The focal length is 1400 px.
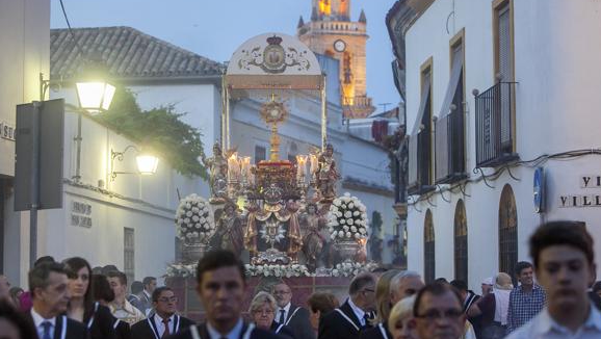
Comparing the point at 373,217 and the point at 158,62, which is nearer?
the point at 158,62

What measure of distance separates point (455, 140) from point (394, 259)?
3995 centimetres

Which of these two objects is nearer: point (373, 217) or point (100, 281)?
point (100, 281)

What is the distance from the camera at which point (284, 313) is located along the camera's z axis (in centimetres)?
1478

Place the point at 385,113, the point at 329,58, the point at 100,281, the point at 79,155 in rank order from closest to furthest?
the point at 100,281, the point at 79,155, the point at 329,58, the point at 385,113

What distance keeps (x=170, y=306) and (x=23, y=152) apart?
1830mm

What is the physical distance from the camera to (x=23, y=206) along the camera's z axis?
11516 mm

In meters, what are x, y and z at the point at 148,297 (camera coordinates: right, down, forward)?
(-2.30, 1.94, 21.21)

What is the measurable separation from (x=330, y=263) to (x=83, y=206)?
14.3ft

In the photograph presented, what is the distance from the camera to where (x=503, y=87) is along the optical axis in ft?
66.3

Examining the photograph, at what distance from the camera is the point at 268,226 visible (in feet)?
80.7

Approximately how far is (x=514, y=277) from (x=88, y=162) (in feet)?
25.5

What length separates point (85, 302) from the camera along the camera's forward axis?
9350 millimetres

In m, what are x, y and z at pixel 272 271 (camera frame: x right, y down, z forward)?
(-0.46, 1.71, 23.41)

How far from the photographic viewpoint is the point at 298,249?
2432 centimetres

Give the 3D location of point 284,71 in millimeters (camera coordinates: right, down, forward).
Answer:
(-305, -1857, 26513)

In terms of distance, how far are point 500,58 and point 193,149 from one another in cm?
1501

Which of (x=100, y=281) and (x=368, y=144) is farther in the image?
(x=368, y=144)

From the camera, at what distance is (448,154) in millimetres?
24007

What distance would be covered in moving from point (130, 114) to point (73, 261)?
83.1 ft

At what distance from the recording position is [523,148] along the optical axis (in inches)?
761

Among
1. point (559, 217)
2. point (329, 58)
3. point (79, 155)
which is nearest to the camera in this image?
point (559, 217)

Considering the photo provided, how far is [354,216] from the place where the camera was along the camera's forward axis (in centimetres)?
2401
